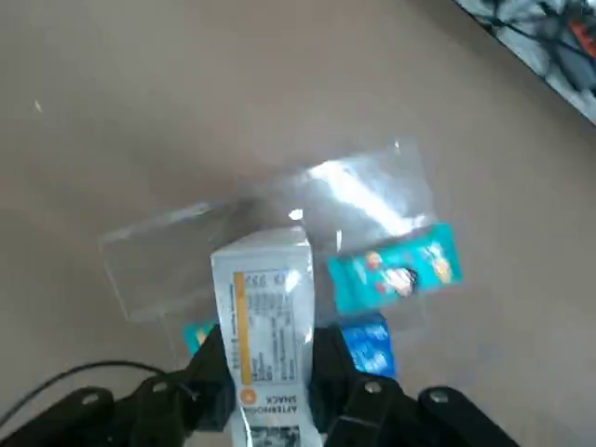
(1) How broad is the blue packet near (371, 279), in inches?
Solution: 2.1 in
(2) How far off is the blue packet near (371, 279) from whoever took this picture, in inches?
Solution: 13.4 in
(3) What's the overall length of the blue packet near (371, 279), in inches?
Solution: 4.7 in
